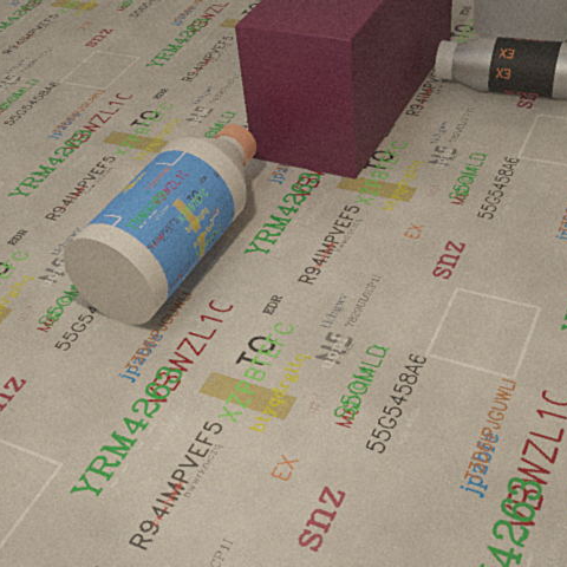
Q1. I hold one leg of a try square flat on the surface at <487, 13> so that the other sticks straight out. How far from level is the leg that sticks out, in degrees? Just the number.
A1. 0

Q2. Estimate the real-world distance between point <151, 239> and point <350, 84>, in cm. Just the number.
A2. 18

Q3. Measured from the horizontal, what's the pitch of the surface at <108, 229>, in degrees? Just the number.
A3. 1

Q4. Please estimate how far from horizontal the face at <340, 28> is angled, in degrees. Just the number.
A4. 0

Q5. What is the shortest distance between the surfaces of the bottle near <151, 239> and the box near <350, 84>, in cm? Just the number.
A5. 3

